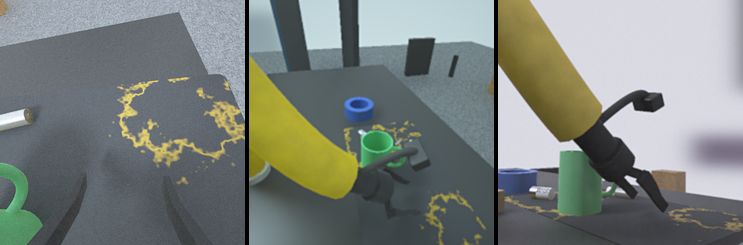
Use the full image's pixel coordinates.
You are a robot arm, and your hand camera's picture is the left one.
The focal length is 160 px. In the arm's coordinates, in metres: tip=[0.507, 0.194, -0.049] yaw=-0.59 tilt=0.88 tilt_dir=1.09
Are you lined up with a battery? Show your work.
Battery: at (15, 119)
Where the gripper would land, going straight down: (127, 185)
Error right in the picture ≈ -0.142 m
Error up in the picture ≈ 0.074 m
Picture right, in the arm's axes = (cos(yaw), sin(yaw)) = (cos(-0.59), sin(-0.59)) = (0.831, -0.556)
Picture up, in the arm's axes = (-sin(yaw), cos(yaw)) = (0.556, 0.831)
Move = error right · picture right + error up · picture up = -0.142 · (0.831, -0.556) + 0.074 · (0.556, 0.831) = (-0.077, 0.140) m
Goal = tip + move = (0.507, 0.194) + (-0.077, 0.140) = (0.430, 0.334) m
Distance to move = √((-0.077)² + 0.140²) = 0.160 m
Lined up (within 0.02 m)? 0.160 ≥ 0.02, so no
